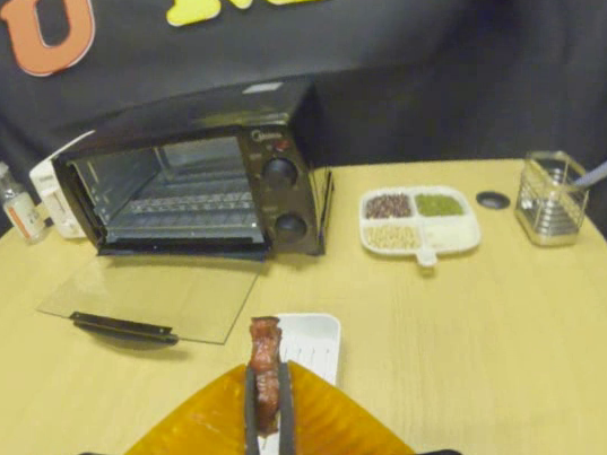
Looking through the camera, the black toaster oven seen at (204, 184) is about 59 cm away.
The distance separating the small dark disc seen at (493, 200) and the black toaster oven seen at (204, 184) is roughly 47 cm.
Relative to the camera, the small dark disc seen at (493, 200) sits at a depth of 50 cm.
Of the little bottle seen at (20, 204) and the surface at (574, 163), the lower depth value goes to the surface at (574, 163).
